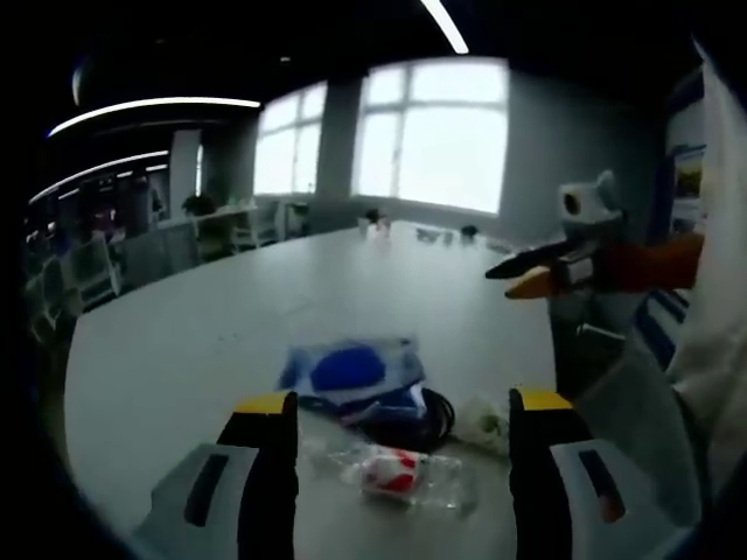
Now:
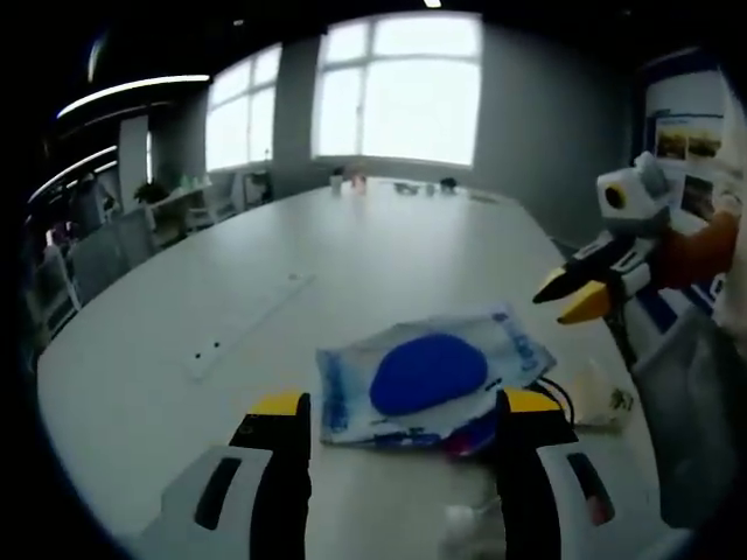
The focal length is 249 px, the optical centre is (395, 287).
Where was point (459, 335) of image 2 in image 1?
[376, 350]
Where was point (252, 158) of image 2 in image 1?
[296, 188]
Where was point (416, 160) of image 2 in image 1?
[446, 206]
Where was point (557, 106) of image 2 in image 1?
[580, 152]
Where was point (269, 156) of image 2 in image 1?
[311, 190]
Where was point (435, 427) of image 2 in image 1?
[334, 399]
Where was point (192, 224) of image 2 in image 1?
[234, 241]
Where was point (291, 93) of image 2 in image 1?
[335, 132]
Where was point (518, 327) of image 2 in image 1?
[414, 350]
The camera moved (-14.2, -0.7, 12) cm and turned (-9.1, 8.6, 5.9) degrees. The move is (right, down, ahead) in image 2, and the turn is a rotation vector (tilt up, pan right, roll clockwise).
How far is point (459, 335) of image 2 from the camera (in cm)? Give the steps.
Same point in image 1: (376, 350)
Lens distortion: small
Without the rotation = (376, 350) rotated by (9.1, -8.6, -5.9) degrees = (343, 314)
Disparity in x = 343 - 459 = -116 px
Pixels from centre = 343 - 395 = -52 px
Depth = (focal length * move right - pixels from centre * move ahead) / disparity = (249 * (-14.2) - (-52) * 12) / (-116) = (-3535.8 - (-624)) / (-116) = -2911.8 / (-116) = 25.1 cm
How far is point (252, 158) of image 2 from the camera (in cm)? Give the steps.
Same point in image 1: (296, 188)
Lens distortion: too large to triangulate
Estimated depth ~ 259.1 cm
